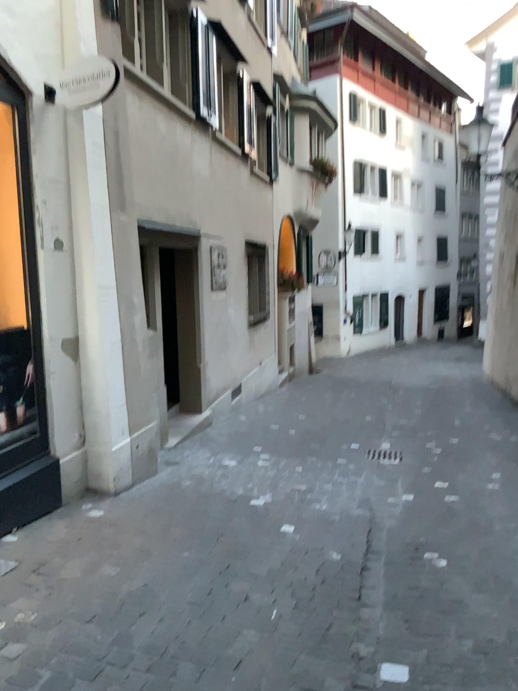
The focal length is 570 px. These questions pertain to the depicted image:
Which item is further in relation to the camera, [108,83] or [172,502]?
[172,502]

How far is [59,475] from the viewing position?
12.5 feet

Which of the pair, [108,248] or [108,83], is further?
[108,248]

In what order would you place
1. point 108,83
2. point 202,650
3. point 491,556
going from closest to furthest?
point 202,650
point 491,556
point 108,83

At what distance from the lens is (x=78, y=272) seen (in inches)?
155

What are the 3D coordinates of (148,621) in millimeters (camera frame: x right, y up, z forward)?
(-458, -1183, 2393)

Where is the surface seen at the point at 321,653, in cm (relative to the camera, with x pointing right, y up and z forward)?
(25, -124, 225)

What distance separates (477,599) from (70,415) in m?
2.73

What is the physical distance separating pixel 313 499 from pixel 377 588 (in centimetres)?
140

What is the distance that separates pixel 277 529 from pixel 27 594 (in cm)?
153

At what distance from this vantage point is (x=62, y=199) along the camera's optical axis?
3.85 meters

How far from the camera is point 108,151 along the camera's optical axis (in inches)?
161

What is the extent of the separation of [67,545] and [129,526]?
1.40 feet

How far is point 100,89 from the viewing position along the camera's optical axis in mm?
3393

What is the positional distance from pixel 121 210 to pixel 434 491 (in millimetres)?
3181

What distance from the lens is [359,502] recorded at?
4.15 metres

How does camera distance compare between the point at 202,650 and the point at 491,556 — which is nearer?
the point at 202,650

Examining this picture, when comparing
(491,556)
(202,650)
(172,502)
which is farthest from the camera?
(172,502)

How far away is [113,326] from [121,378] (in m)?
0.38

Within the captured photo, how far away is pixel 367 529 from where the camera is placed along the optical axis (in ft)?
11.9

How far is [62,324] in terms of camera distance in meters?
3.88

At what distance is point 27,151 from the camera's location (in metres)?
3.51

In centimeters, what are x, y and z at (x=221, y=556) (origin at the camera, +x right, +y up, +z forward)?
(-20, -118, 311)
